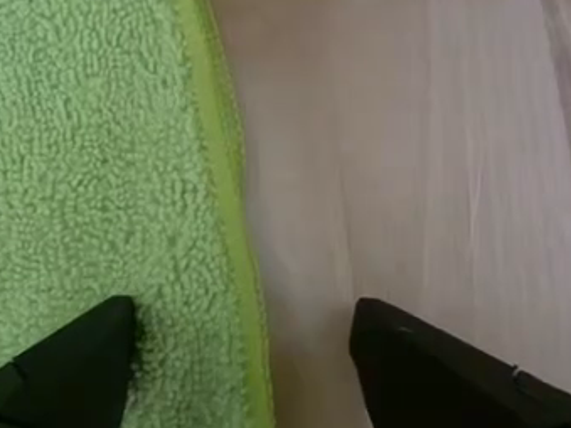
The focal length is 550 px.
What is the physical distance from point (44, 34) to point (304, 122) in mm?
60

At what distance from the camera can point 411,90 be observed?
113 millimetres

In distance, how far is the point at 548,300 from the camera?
0.343 ft

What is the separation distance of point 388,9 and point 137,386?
90 millimetres

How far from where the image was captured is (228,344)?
101 millimetres

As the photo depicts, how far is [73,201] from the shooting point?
0.107 metres

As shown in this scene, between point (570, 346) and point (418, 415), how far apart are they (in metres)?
0.035

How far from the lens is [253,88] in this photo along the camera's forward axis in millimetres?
113

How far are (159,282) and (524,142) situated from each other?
7.4cm

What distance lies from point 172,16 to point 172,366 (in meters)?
0.072

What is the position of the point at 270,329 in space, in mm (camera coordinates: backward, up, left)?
(-103, -22, 3)

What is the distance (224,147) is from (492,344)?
0.199ft

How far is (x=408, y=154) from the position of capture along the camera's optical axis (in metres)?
0.110

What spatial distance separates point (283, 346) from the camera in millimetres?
102

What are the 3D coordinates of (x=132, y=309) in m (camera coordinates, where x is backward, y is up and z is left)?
(-0.098, -0.018, 0.029)

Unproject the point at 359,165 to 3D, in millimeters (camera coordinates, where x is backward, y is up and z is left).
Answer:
(-110, 9, -14)

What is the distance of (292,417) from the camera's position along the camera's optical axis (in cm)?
9.9

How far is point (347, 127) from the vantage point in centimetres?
11.1
